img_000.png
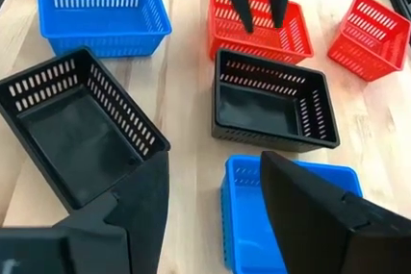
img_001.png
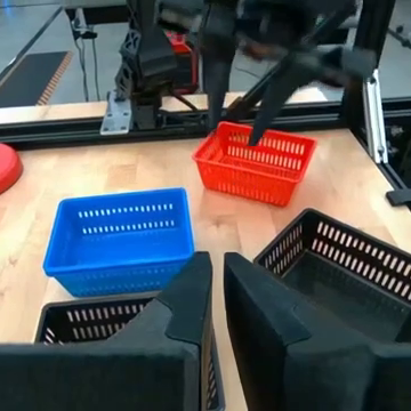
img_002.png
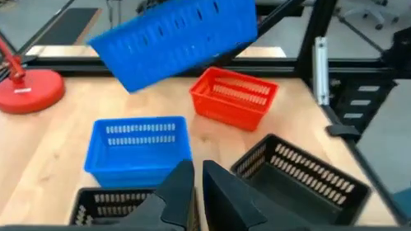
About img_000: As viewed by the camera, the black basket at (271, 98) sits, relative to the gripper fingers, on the right.
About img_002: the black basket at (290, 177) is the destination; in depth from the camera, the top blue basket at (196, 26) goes farther
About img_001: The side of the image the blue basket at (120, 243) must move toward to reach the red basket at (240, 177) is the right.
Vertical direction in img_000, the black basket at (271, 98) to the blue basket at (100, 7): up.
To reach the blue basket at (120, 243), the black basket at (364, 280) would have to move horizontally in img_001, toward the left.
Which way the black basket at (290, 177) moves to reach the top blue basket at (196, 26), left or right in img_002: left.
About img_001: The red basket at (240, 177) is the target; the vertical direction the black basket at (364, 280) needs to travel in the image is up.
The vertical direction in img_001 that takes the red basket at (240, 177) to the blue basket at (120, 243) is down.
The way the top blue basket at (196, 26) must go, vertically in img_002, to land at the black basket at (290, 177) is down.
